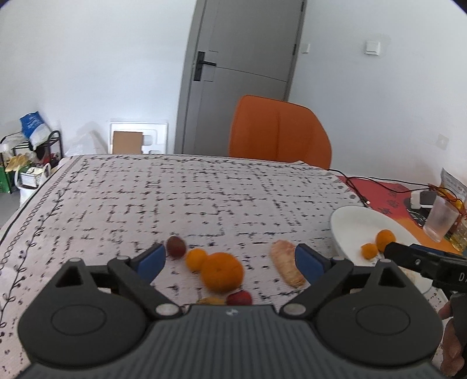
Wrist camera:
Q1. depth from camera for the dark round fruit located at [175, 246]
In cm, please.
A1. Maybe 22.8cm.

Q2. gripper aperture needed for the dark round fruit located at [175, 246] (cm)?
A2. About 2.4cm.

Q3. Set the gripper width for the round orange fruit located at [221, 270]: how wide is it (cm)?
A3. Something like 4.1cm.

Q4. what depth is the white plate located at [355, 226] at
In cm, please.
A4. About 32.4cm from the camera.

